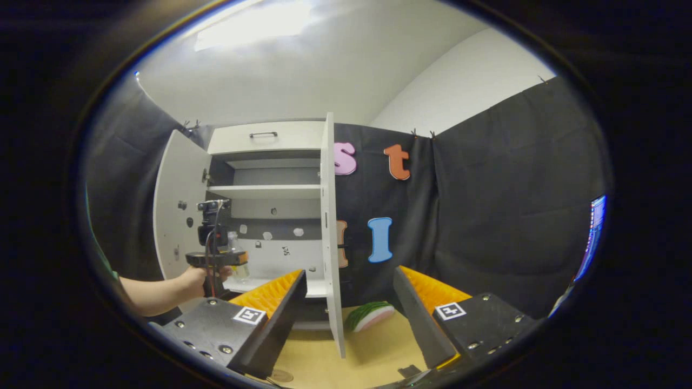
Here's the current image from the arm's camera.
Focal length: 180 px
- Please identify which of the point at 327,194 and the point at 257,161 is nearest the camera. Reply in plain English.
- The point at 327,194 is the nearer one.
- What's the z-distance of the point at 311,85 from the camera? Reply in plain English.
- Close to 172 cm.
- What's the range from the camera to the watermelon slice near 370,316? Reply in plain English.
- Its depth is about 64 cm.
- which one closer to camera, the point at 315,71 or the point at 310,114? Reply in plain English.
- The point at 315,71 is the nearer one.
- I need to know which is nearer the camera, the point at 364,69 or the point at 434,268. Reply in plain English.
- Going with the point at 434,268.
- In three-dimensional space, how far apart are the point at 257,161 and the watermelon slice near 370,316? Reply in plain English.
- 98 cm
